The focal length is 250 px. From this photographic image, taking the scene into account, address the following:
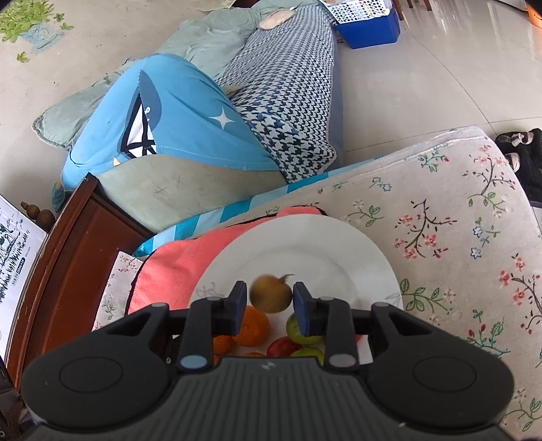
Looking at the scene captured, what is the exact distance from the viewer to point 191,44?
2.861 ft

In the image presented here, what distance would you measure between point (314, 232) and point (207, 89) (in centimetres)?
20.2

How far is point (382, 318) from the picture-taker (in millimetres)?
75

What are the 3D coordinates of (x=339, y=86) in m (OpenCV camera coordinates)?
(0.278, -0.546, 0.836)

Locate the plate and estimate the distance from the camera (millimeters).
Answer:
(322, 244), 209 millimeters

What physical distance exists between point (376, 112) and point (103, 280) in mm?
963

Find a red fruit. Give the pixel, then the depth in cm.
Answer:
[283,345], 16.9 cm

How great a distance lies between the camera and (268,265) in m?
0.23

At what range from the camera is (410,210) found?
19.5cm

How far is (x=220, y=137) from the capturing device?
28.2cm

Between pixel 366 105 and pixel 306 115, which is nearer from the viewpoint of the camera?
pixel 306 115

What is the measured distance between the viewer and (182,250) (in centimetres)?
32.8

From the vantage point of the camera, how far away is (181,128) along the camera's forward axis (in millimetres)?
270

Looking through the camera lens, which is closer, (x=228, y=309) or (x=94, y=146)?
(x=228, y=309)

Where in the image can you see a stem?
[283, 279]

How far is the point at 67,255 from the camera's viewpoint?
33.7 cm

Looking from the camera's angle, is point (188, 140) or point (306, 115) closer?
point (188, 140)

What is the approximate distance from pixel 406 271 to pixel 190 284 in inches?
8.62

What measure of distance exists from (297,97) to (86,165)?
444 millimetres

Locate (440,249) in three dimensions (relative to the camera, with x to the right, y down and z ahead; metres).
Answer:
(0.134, 0.016, 0.161)

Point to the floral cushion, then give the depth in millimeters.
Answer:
(457,237), 156 millimeters
